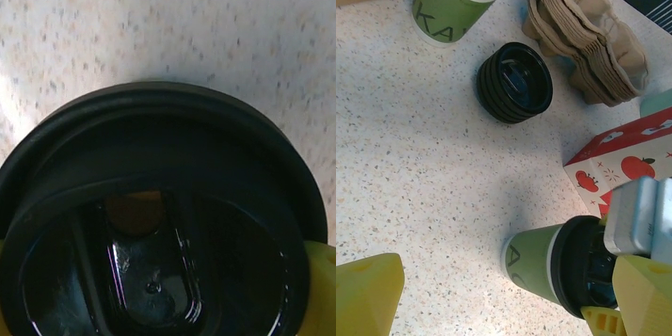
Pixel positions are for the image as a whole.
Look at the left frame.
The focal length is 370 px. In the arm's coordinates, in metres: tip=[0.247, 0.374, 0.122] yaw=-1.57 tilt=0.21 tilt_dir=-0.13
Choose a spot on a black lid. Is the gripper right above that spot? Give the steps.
Black lid: at (151, 263)
Where the gripper would land: (153, 262)
Offset right in the picture ≈ -0.001 m
Offset up in the picture ≈ 0.004 m
Picture right, in the arm's axes = (cos(yaw), sin(yaw)) = (cos(-1.57), sin(-1.57)) = (0.001, -1.000)
Picture up, in the arm's axes = (-sin(yaw), cos(yaw)) = (1.000, 0.001)
Move = offset right × picture right + offset up × picture up = -0.001 × (0.001, -1.000) + 0.004 × (1.000, 0.001) = (0.004, 0.001) m
Target = tip + move = (0.247, 0.374) + (0.004, 0.001) = (0.251, 0.375) m
Length of the move = √(0.004² + 0.001²) = 0.004 m
Lined up (within 0.02 m)? 0.004 < 0.02, so yes
